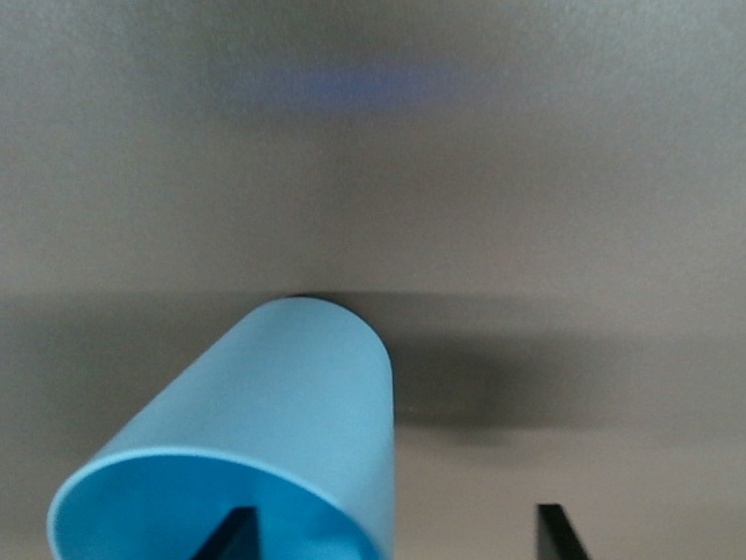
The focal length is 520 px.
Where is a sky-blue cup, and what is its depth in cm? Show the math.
Position in the image: (275, 424)
Endpoints: (76, 472), (393, 472)
Apparent span = 393 - 76 = 317 px
Physical span ~ 7.1 cm
Distance from the camera = focal length * physical span / apparent span = 520 * 7.1 / 317 = 11.6 cm
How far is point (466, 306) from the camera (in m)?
0.172
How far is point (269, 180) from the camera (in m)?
0.154
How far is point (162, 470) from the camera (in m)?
0.150
